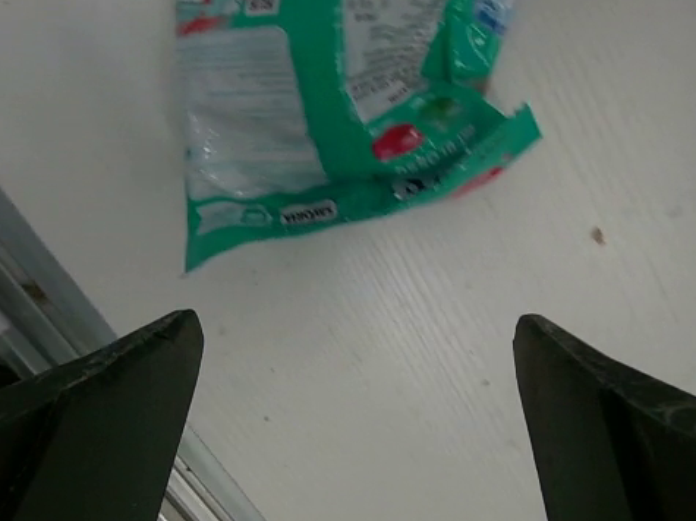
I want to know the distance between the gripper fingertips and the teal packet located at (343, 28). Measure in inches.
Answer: Approx. 3.3 in.
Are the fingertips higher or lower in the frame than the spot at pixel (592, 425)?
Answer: Higher.
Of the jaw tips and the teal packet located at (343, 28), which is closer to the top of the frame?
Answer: The teal packet located at (343, 28).
